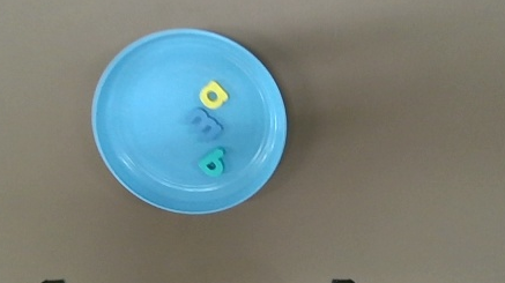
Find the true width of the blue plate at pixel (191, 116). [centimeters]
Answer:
Probably around 19.6 centimeters.
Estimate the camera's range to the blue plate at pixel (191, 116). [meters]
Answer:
Maybe 0.466 meters.
